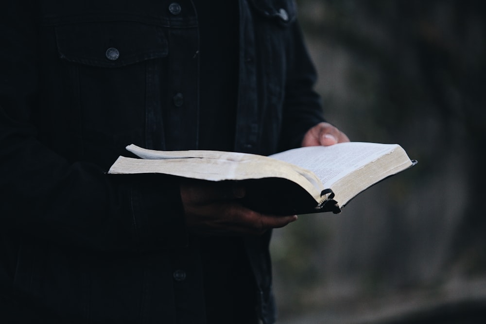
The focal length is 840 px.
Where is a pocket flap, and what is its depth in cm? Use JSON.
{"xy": [110, 42], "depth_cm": 91.0}
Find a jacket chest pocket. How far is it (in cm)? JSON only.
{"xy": [109, 78], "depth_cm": 91.4}
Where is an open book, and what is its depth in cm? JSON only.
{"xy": [281, 173], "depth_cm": 78.9}
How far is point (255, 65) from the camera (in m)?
1.02
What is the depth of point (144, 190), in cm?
87.5
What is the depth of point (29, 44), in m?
0.88
